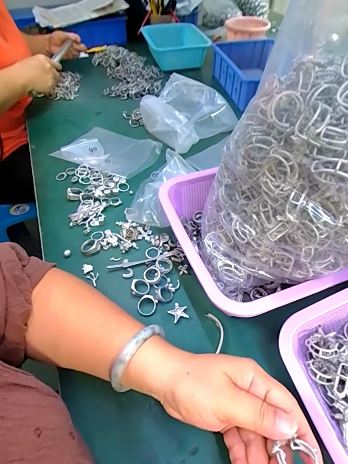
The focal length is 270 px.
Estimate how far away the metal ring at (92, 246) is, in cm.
40.3
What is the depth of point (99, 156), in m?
0.547
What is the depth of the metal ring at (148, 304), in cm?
34.3
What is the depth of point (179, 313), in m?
0.337
